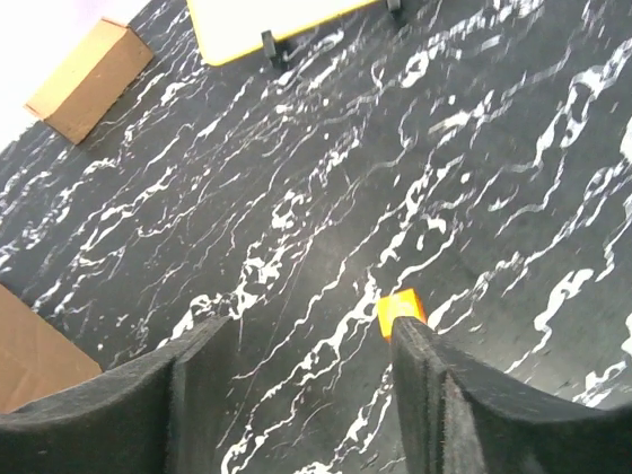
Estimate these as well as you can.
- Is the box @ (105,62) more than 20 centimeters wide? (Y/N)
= N
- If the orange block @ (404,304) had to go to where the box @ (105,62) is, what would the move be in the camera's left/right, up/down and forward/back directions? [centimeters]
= 37.2 left / 32.1 up / 31.1 forward
